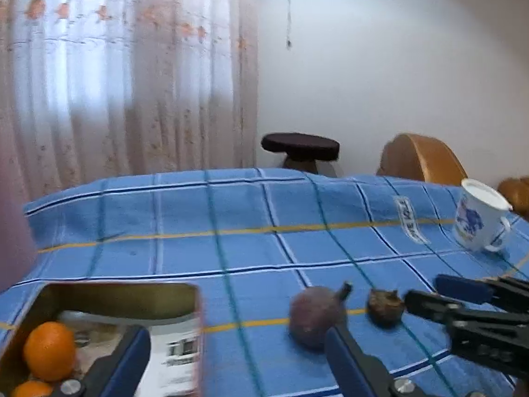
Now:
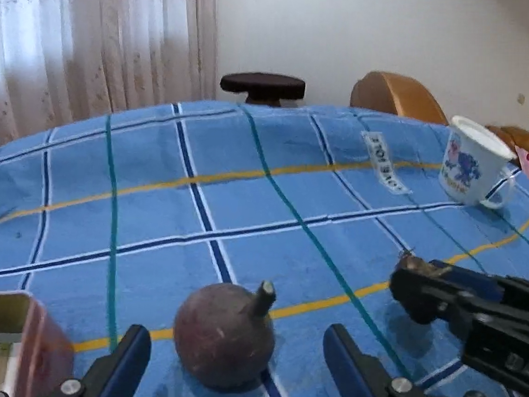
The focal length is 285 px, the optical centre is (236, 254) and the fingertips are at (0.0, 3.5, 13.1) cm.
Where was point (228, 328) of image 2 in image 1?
[328, 304]
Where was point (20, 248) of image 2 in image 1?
[137, 262]
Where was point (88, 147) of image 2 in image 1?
[192, 193]
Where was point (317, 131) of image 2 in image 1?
[361, 197]
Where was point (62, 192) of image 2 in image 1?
[171, 225]
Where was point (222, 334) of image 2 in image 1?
[325, 307]
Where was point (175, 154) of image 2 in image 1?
[261, 208]
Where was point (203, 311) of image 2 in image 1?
[311, 295]
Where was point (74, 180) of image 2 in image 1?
[181, 217]
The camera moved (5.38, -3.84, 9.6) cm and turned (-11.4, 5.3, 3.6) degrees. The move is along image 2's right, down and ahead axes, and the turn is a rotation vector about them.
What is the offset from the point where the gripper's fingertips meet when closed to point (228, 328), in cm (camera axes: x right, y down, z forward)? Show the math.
In image 1: (328, 304)
Lens distortion: small
Without the rotation = (328, 304) rotated by (11.4, -5.3, -3.6) degrees = (300, 241)
Parallax in y = 241 − 328 = -87 px
Pixels from centre = 241 − 254 = -13 px
Depth = (focal length × move down − pixels from centre × move ahead) / parallax = (285 × (-3.84) − (-13) × 9.6) / (-87) = (-1094.4 − (-124.8)) / (-87) = -969.6 / (-87) = 11.1 cm
Right of the camera = (x − centre x) × depth / focal length = (228 − 236) × 11.1 / 285 = -0.3 cm
Down from the camera = (y − centre y) × depth / focal length = (328 − 254) × 11.1 / 285 = 2.9 cm
From the fingertips = (right, down, depth) − fingertips = (-0.3, 2.9, 11.1) − (0.0, 3.5, 13.1) = (-0.3, -0.6, -2.0) cm
If I closed now, would that point be between the fingertips? maybe
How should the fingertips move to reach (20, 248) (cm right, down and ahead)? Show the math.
In image 1: (137, 262)
Lens distortion: too large to triangulate
Depth ≈ 20.6 cm
Right of the camera ≈ -19.9 cm
Down from the camera ≈ -0.6 cm
From the fingertips = (right, down, depth) − fingertips = (-19.9, -0.6, 20.6) − (0.0, 3.5, 13.1) = (-19.9, -4.1, 7.5) cm
If I closed now, would that point be between the fingertips? no
